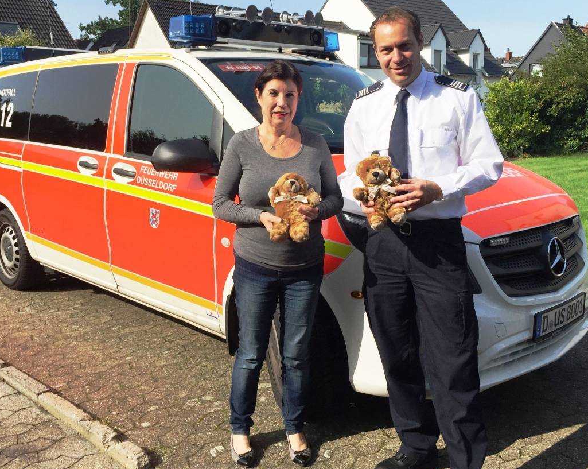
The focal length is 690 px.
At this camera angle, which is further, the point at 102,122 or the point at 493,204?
the point at 102,122

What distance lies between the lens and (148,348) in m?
4.68

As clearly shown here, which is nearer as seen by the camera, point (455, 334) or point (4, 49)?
point (455, 334)

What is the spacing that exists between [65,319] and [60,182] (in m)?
1.13

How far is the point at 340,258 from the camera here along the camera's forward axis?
314 cm

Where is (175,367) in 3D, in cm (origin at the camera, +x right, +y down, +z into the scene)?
(-75, 84, 436)

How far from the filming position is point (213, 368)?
171 inches

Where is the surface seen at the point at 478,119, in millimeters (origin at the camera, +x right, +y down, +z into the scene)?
(721, -452, 2689)

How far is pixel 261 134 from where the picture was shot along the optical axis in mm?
3004

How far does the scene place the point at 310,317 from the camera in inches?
120

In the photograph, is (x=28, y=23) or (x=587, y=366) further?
(x=28, y=23)

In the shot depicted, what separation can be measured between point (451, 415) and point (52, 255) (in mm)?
3575

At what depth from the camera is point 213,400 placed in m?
3.90

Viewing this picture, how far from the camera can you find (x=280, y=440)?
136 inches

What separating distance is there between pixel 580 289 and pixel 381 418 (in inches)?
48.5

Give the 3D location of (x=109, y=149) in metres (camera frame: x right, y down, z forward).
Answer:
(-1.20, -0.55, 4.45)

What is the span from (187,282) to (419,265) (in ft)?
5.34

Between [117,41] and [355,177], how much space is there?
160ft

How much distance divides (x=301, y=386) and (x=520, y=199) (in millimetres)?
1429

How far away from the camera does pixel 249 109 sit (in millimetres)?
3644

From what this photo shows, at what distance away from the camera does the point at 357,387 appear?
3.17 meters

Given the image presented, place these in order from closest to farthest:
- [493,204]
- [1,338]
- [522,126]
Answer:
[493,204], [1,338], [522,126]

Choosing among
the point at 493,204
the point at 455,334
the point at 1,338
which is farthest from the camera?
the point at 1,338
